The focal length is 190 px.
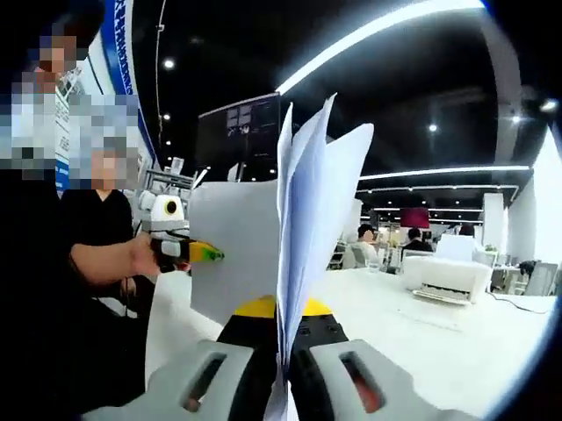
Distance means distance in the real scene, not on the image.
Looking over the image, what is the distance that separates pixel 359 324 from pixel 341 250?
11.485ft

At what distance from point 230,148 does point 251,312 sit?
0.942 metres

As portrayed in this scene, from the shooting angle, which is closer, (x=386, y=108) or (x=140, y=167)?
(x=386, y=108)

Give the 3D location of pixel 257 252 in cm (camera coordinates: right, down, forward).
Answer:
(-2.8, 4.6, 21.5)

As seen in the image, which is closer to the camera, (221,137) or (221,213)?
(221,213)

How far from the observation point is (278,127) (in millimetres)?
781

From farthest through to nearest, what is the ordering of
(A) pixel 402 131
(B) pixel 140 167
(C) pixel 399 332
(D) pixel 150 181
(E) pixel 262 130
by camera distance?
(D) pixel 150 181 > (B) pixel 140 167 > (A) pixel 402 131 > (E) pixel 262 130 > (C) pixel 399 332

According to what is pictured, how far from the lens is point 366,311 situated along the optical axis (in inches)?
16.07

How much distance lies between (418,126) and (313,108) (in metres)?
1.822

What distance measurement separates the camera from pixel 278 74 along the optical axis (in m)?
1.989

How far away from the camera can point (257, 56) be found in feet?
5.551

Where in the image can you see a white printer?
(443, 280)

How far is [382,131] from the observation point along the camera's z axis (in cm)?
265.2

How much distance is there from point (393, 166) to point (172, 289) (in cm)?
449.2

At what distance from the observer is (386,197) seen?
535.1cm

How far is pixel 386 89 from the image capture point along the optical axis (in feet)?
5.845

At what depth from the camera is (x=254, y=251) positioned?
8.53 inches

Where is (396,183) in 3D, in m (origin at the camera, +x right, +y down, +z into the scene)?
(3.254, -0.842, 4.469)
